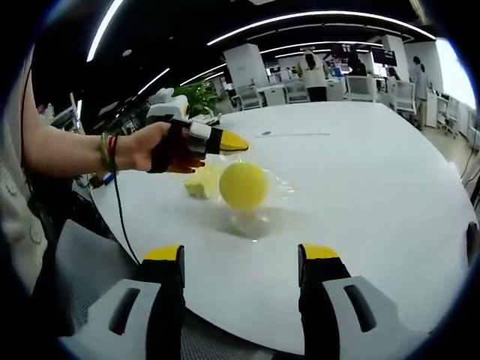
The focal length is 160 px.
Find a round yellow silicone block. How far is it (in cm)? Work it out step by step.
Position in the image: (244, 184)
Opposite edges: (219, 186), (268, 186)
Span in the image = 268 - 219 = 49 px
Real span ≈ 7.8 cm
Distance from the camera = focal length × real span / span in the image = 160 × 7.8 / 49 = 25.5 cm
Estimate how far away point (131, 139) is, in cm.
20.0
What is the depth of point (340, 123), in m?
0.52
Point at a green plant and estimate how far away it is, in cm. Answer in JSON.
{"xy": [202, 97], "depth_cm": 75.8}
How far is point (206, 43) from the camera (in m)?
3.35
